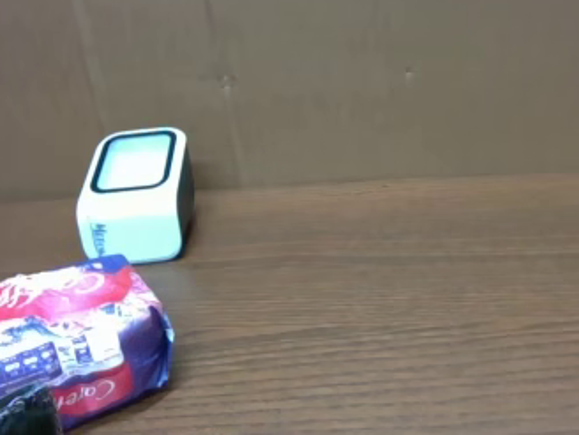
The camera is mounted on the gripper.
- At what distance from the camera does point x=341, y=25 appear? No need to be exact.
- 22 inches, roughly.
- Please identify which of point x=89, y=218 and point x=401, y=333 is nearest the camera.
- The closer one is point x=401, y=333.
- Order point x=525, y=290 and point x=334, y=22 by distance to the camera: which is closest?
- The nearer one is point x=525, y=290.
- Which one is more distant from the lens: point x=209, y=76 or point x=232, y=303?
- Point x=209, y=76, by depth.
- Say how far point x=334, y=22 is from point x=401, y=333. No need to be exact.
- About 13 inches apart.
